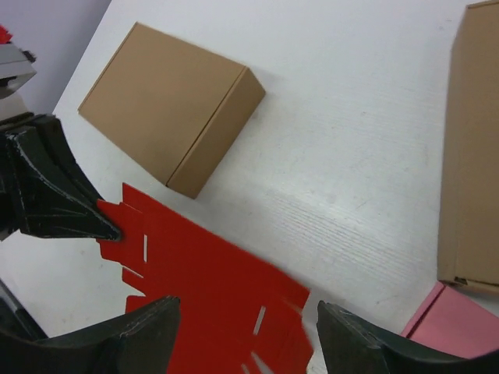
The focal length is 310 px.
Question: need width of the brown box @ 168,100
[A] 19.3 inches
[B] 6.9 inches
[C] 11.5 inches
Answer: [B]

Question: Estimate the distance from the camera to the brown box @ 168,100.
[A] 3.5 inches
[B] 16.4 inches
[C] 9.8 inches
[D] 5.8 inches
Answer: [B]

